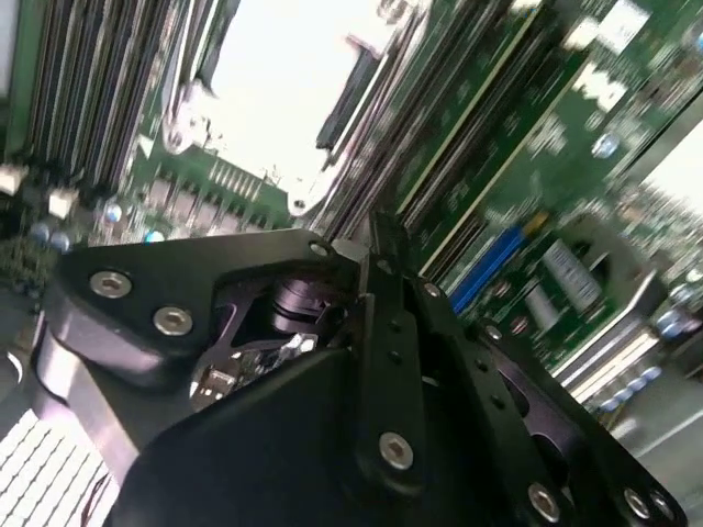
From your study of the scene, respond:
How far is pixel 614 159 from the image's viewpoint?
172 millimetres

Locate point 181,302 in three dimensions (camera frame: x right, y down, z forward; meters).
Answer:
(-0.029, 0.007, 0.076)

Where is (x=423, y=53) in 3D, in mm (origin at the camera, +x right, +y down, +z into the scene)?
(26, -73, 153)

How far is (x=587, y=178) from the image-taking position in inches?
6.95

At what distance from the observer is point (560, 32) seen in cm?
13.9

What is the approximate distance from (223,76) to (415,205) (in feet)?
0.293

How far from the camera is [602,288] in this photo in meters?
0.135

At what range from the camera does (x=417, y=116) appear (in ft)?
0.540

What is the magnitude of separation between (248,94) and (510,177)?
0.108 meters

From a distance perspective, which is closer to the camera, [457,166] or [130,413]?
[130,413]

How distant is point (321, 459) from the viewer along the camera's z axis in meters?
0.064

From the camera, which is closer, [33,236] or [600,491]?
[600,491]

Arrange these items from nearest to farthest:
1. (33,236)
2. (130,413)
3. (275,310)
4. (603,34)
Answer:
(130,413), (275,310), (603,34), (33,236)

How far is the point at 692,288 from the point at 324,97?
0.190m

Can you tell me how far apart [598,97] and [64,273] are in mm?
177

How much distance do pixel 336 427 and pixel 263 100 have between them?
12.7 cm

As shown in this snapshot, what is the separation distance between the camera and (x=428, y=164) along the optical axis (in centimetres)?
17.4

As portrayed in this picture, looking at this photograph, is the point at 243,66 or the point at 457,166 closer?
the point at 243,66

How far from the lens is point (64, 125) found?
0.556ft

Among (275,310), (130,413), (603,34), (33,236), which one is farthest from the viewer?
(33,236)

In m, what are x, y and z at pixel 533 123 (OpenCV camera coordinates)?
(0.058, -0.044, 0.138)

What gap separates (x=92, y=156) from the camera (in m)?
0.176

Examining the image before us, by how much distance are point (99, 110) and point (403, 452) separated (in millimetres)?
171
